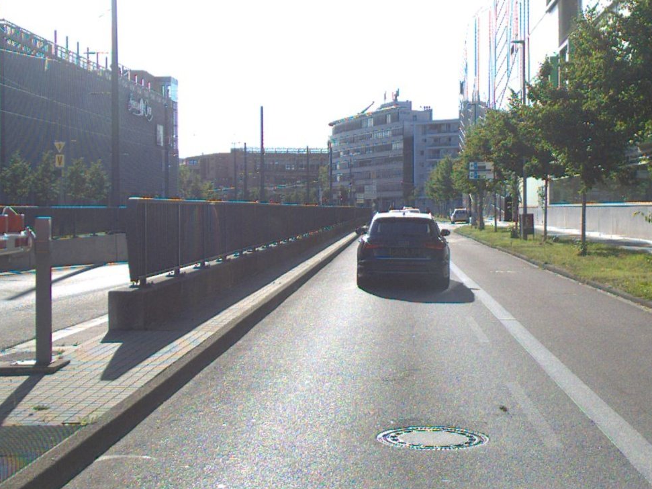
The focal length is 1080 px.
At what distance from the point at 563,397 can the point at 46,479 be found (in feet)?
15.1

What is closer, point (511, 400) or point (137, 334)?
point (511, 400)

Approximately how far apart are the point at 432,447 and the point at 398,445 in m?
0.26

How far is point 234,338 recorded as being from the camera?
12.5 metres

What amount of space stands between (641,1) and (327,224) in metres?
25.4

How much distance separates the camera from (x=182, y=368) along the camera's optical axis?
9.66 metres

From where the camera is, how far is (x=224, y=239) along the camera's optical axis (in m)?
19.2

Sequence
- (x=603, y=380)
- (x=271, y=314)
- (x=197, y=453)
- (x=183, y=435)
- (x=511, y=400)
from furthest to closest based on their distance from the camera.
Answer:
(x=271, y=314), (x=603, y=380), (x=511, y=400), (x=183, y=435), (x=197, y=453)

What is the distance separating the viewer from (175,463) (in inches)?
266

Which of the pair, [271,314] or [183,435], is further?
[271,314]

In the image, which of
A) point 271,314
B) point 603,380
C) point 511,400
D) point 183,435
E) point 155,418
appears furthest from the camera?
point 271,314

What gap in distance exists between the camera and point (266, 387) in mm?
9457

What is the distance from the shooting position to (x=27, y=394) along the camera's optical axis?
844cm

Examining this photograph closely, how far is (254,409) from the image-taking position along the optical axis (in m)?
8.40

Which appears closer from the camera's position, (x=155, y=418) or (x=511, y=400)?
(x=155, y=418)

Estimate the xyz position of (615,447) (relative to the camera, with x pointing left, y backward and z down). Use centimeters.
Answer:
(-189, -701, 127)

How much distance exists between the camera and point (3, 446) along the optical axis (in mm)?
6715

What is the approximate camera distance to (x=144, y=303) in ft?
41.4

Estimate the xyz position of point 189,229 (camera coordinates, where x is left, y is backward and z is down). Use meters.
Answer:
(1.96, -15.91, -0.21)

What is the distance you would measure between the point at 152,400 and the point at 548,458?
3.23 meters

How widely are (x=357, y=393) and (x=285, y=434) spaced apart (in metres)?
1.73

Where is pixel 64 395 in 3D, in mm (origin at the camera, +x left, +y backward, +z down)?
(1948, -8356, 1077)

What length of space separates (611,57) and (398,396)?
15498 mm
